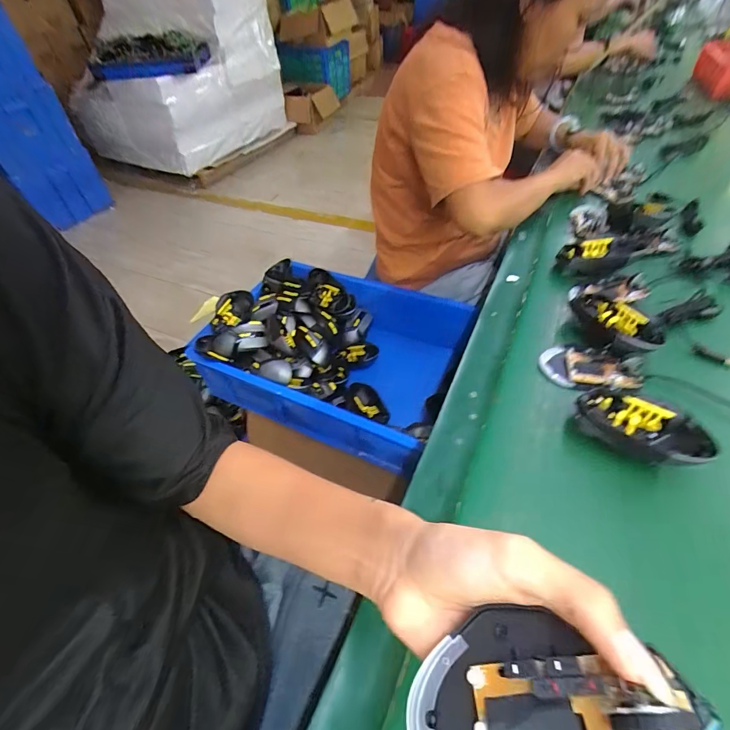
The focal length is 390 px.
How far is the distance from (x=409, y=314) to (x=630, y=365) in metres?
0.547

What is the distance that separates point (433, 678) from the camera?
184 mm

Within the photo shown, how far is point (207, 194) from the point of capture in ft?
7.811

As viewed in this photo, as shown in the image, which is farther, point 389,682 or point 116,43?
point 116,43

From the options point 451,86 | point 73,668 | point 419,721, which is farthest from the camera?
point 451,86

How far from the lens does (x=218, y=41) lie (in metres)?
2.101

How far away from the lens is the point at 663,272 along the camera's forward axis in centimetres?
57.8

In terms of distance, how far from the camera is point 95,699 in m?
0.261

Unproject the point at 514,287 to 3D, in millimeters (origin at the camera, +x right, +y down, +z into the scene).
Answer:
(233, -121, 599)

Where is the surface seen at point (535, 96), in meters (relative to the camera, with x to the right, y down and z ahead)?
(0.372, -0.584, 0.838)

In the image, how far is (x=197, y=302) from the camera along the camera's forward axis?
6.052 feet

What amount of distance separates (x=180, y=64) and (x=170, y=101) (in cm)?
19.7

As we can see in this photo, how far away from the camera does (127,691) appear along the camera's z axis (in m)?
0.277

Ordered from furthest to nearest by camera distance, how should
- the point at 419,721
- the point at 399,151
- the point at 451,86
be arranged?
the point at 399,151
the point at 451,86
the point at 419,721

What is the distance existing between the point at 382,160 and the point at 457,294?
330 millimetres

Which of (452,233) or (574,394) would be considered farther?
(452,233)

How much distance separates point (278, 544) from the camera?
0.280 meters

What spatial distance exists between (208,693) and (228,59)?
9.133ft

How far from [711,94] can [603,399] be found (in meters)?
1.165

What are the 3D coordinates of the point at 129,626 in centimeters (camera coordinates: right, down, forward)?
(-17.5, 19.5, 28.7)

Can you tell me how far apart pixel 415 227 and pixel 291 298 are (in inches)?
12.91

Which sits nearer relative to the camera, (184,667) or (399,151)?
(184,667)

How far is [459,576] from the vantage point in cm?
18.4
